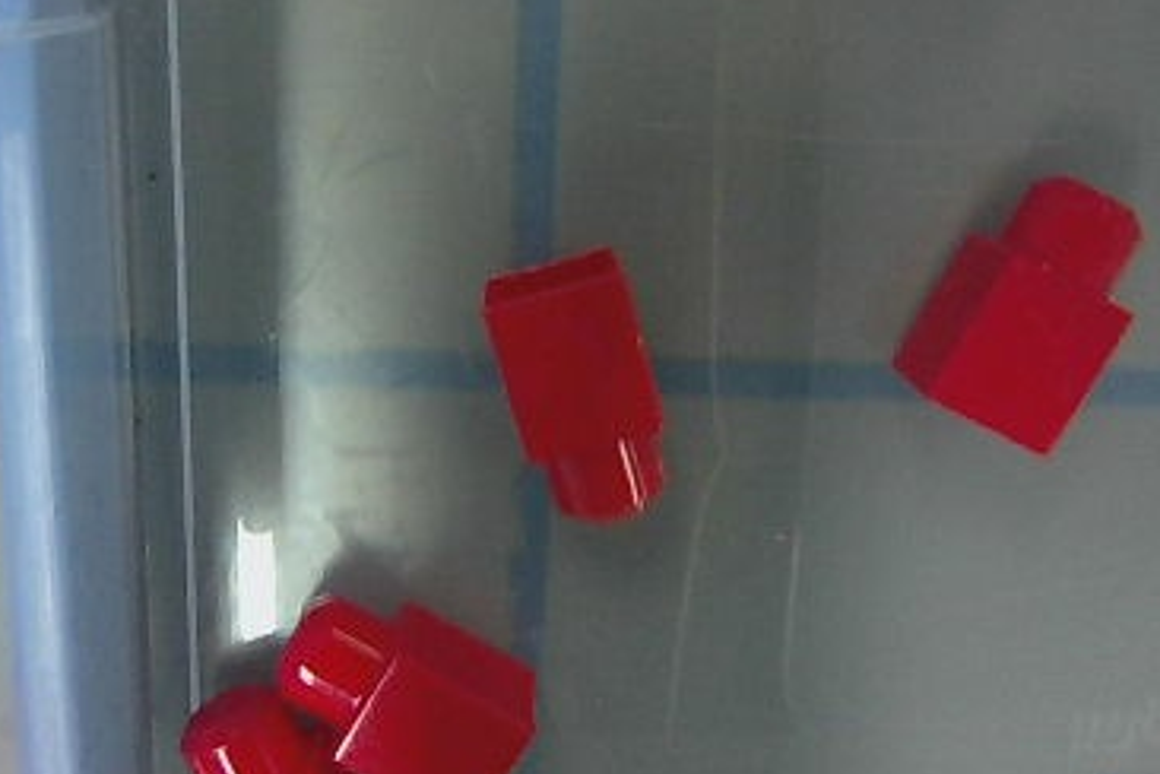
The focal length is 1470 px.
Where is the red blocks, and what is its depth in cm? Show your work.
Location: (575, 369)
Edges: (547, 264), (616, 518)
Size in pixels = sqrt((616 - 547)**2 + (518 - 264)**2) = 263 px
Actual size ~ 5.8 cm
Depth = focal length * actual size / size in pixels = 1470 * 5.8 / 263 = 32.4 cm
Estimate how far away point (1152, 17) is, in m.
0.331
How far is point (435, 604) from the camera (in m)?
0.359
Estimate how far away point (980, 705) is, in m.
0.367
